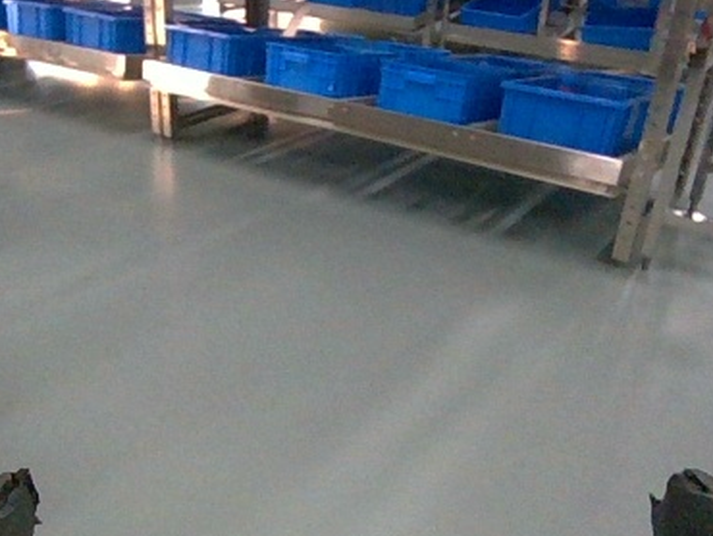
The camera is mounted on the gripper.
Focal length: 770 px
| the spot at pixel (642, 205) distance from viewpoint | 2.38 metres. |
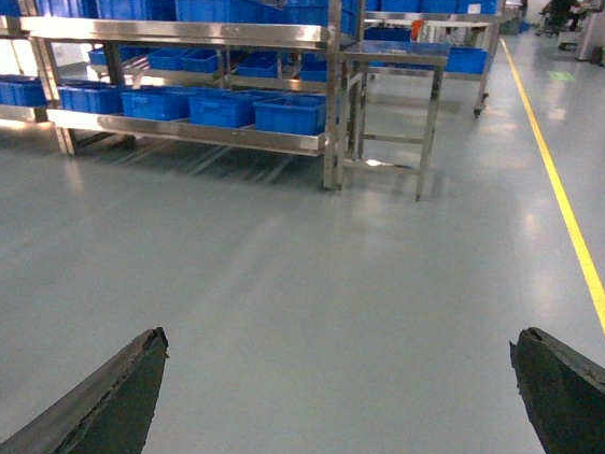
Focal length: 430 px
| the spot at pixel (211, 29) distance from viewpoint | 2.29 metres. |
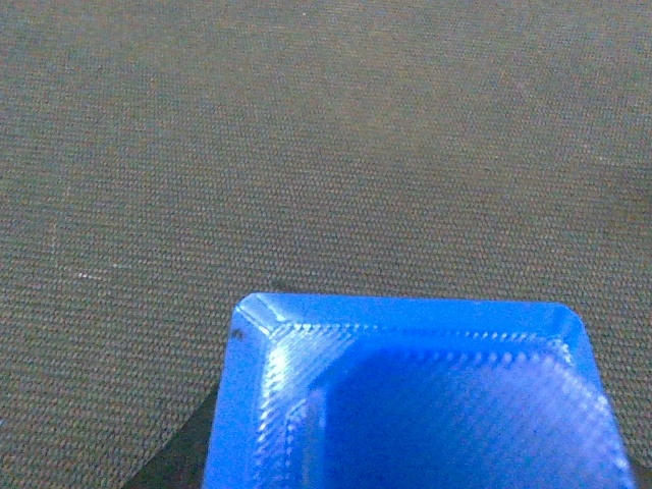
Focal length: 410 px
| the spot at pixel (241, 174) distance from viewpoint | 0.14 metres. |
